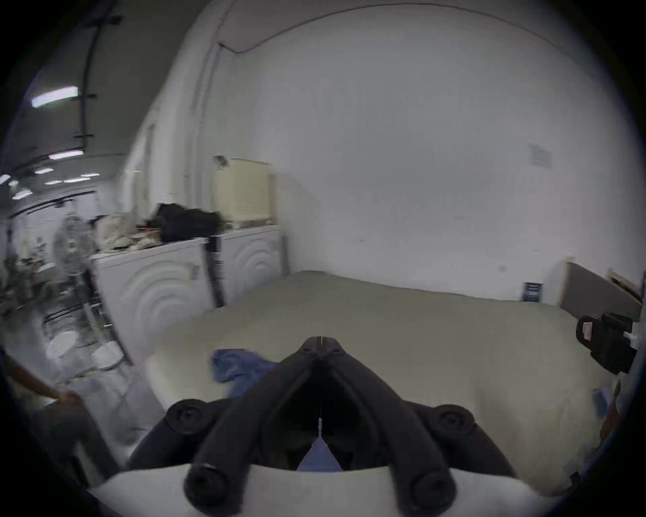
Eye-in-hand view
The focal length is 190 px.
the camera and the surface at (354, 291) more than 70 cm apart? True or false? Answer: true
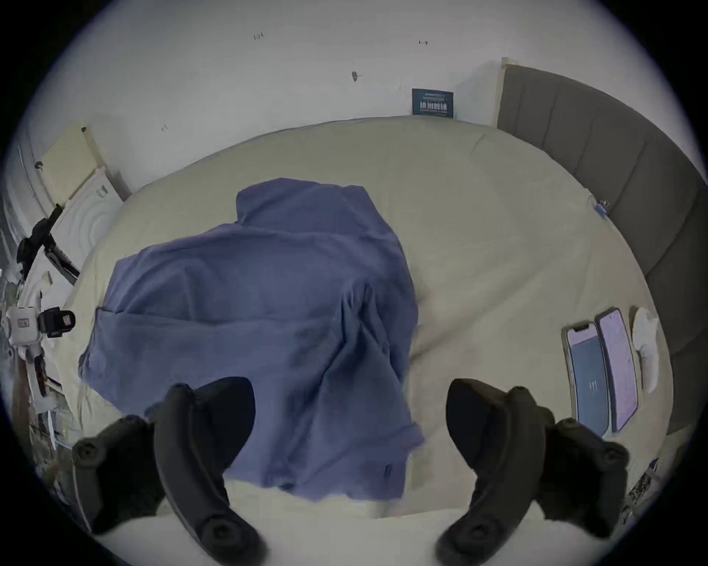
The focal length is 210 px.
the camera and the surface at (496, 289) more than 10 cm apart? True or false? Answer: true
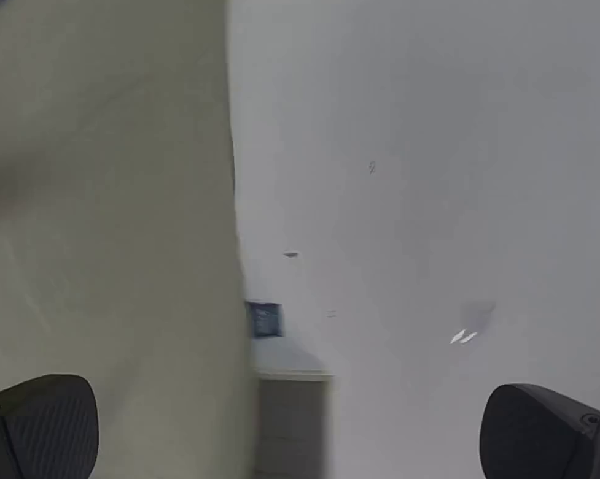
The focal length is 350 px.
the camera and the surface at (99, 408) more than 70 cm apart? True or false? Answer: false
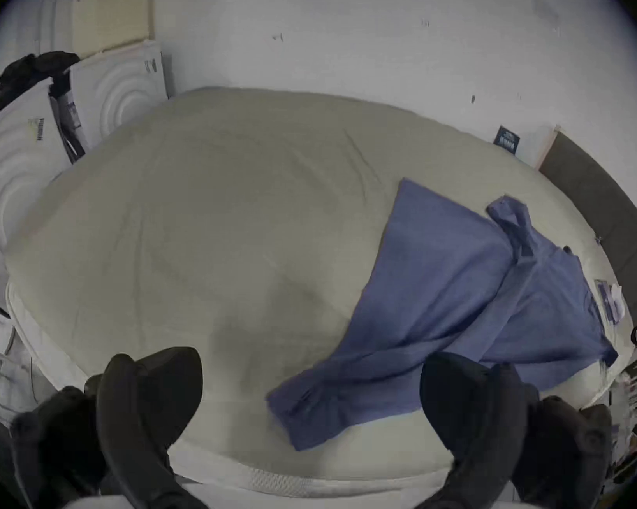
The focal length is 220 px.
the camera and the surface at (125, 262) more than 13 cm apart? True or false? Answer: true
